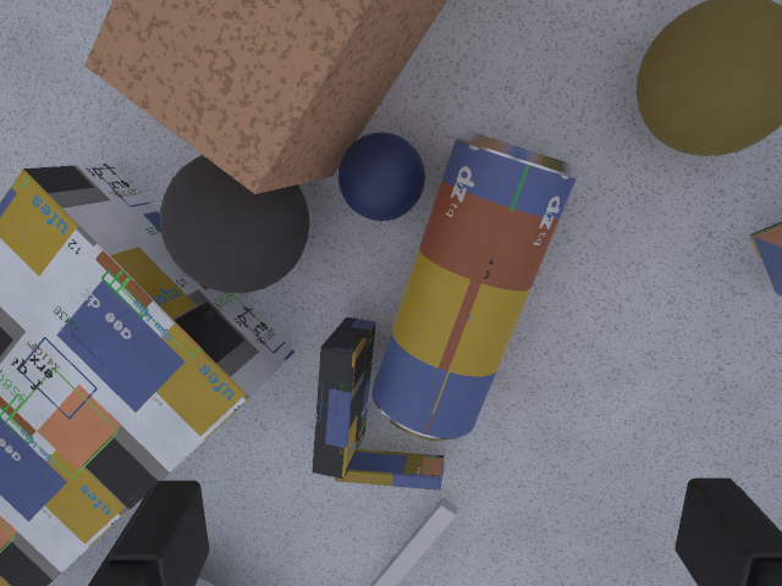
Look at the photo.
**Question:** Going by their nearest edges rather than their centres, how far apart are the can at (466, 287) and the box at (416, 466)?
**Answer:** About 34 mm.

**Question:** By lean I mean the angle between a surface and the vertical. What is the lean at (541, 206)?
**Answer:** About 53 degrees.

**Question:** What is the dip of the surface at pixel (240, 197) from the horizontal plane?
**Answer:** About 38 degrees.

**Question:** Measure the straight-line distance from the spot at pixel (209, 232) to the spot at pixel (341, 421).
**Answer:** About 106 mm.

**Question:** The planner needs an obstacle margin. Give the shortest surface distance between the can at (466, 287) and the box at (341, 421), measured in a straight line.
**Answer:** About 7 mm.

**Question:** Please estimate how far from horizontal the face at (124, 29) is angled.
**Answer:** About 0 degrees.

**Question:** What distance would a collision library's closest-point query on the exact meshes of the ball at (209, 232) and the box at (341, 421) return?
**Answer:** About 36 mm.

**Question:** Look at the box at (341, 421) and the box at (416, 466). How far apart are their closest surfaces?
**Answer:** About 10 mm.

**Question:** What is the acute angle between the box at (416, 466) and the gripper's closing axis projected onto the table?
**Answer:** About 2 degrees.

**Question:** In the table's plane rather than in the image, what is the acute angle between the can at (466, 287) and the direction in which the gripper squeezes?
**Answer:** About 72 degrees.

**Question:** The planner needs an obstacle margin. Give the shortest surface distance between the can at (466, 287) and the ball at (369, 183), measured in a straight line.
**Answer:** About 8 mm.

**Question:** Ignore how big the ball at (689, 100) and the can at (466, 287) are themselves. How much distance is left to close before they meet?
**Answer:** About 31 mm.

